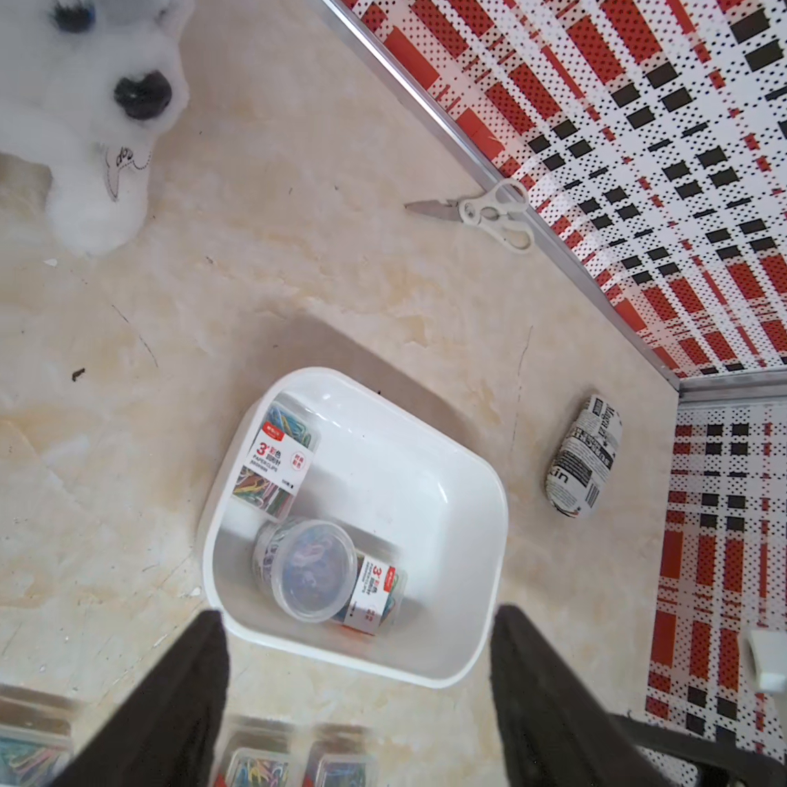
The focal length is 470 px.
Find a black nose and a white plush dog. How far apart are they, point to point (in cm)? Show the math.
Black nose: at (140, 96), depth: about 17.4 cm
White plush dog: at (16, 56), depth: about 15.5 cm
Gap in the image plane: about 3.3 cm
Depth gap = 17.4 - 15.5 = 1.9 cm
Total distance = sqrt(gap in the image plane^2 + depth gap^2) = sqrt(3.3^2 + 1.9^2) = 3.8 cm
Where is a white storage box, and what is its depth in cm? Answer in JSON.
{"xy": [412, 492], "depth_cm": 42.0}
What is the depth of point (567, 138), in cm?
52.9
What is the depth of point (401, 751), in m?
0.39
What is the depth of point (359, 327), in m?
0.41
